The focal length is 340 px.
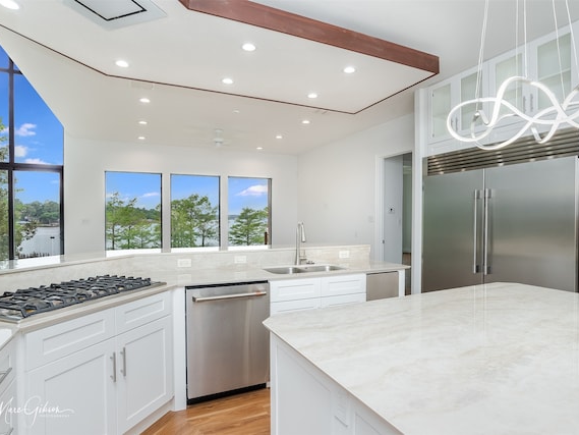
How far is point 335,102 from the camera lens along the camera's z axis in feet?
11.6

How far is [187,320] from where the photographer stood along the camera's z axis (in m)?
2.27

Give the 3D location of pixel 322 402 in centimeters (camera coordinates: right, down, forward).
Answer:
(10, 55, 99)

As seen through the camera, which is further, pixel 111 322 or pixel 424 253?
pixel 424 253

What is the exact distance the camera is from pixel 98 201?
252 inches

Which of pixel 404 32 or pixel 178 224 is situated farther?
pixel 178 224

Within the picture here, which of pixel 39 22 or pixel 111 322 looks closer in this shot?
pixel 111 322

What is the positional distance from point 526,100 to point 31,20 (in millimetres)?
3482

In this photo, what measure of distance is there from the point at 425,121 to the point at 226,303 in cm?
270

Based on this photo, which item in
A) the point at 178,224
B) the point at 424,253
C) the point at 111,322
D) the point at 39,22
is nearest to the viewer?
the point at 111,322

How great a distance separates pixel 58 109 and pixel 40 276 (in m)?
3.54

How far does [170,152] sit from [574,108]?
6.28 m

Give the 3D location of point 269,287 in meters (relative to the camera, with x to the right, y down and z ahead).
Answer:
(-0.15, 0.52, 2.51)

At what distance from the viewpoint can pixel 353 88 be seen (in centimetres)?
311

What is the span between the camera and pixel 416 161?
3.59m

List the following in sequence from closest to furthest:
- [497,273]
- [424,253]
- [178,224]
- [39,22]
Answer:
[39,22], [497,273], [424,253], [178,224]

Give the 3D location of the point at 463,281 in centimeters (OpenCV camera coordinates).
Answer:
(157, 58, 302)

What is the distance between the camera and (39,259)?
2297mm

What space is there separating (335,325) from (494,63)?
2823 mm

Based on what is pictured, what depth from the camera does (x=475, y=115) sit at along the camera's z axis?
1611mm

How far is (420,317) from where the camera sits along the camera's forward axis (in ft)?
4.49

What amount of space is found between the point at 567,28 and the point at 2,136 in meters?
7.28

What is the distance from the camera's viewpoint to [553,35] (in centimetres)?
247
